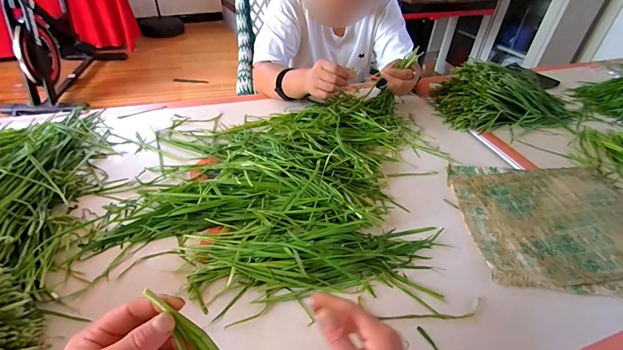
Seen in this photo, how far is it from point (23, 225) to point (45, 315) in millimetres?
144

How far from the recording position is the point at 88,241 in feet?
1.58

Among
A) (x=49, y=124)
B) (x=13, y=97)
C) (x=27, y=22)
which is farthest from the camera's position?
(x=13, y=97)

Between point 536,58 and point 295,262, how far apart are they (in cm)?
225.4

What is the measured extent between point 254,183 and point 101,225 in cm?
24.2

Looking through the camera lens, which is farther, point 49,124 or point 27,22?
point 27,22

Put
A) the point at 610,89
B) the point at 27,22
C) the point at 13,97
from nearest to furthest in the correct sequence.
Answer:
the point at 610,89, the point at 27,22, the point at 13,97

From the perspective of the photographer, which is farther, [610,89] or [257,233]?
[610,89]

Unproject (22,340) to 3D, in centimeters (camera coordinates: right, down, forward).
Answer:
(-30.9, 17.7, 34.8)

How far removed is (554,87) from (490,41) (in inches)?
62.97

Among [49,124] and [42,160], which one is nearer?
[42,160]

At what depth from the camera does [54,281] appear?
429mm

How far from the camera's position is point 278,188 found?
0.54 metres

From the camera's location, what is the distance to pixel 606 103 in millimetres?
875

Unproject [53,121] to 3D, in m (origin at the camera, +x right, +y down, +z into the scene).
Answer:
(-0.567, -0.118, 0.713)

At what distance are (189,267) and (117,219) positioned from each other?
15.6cm

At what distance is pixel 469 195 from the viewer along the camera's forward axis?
0.59m

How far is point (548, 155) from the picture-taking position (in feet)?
2.26

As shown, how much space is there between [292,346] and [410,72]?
57.2 centimetres

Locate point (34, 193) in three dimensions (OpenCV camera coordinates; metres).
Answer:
(-0.425, 0.029, 0.499)

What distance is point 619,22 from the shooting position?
1.88 m

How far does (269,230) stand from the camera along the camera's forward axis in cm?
49.0

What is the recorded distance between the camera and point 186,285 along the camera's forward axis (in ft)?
1.43
